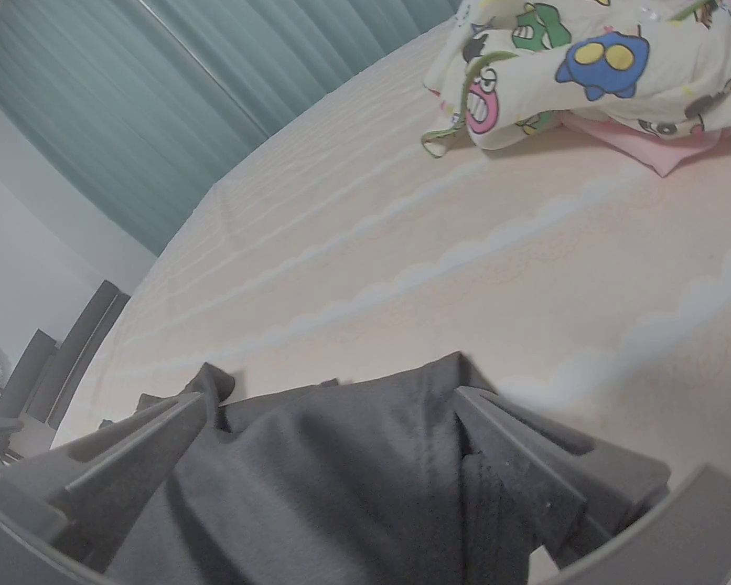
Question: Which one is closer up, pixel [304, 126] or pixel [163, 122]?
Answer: In the comparison between pixel [304, 126] and pixel [163, 122], the closer to the camera is pixel [304, 126].

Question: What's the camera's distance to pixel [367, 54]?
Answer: The distance between the lens and pixel [367, 54] is 1.039 m.

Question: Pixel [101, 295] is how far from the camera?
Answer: From the lens, pixel [101, 295] is about 1.533 m away.

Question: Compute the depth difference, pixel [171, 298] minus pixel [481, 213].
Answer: Depth-wise, pixel [171, 298] exceeds pixel [481, 213] by 0.253 m.

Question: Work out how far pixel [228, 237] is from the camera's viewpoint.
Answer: Looking through the camera, pixel [228, 237] is about 0.415 m away.

